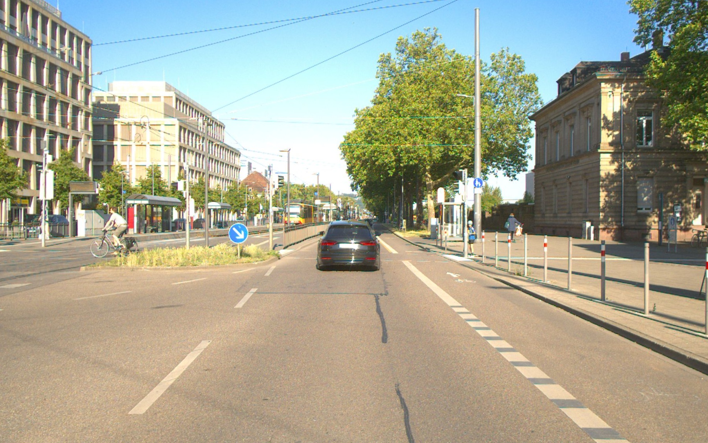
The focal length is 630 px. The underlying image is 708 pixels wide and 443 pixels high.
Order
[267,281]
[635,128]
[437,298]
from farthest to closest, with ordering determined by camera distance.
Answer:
[635,128] → [267,281] → [437,298]

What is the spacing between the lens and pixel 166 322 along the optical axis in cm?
939

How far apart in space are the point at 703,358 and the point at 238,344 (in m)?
5.36

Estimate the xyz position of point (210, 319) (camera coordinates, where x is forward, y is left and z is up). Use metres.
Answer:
(9.93, 2.25, -1.45)

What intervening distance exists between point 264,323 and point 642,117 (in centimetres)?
4095

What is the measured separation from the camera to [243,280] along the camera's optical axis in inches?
615

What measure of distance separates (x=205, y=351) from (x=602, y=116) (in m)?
36.6

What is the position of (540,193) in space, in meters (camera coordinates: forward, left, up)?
(52.60, -15.63, 2.19)

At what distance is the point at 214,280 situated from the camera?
51.3ft

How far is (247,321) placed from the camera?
957cm

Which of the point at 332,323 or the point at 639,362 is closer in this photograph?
the point at 639,362

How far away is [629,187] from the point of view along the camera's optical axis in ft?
127

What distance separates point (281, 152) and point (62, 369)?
85.3 feet

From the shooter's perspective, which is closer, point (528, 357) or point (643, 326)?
point (528, 357)

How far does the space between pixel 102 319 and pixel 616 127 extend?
3602cm

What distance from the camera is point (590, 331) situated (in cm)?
907

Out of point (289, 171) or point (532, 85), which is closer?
point (289, 171)

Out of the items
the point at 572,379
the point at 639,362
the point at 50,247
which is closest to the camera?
the point at 572,379

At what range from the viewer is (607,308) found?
423 inches

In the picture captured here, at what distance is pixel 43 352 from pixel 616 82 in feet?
126

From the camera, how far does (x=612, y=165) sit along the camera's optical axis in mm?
38752

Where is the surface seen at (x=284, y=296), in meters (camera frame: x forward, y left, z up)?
(12.75, 1.40, -1.43)

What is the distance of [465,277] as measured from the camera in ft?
56.6
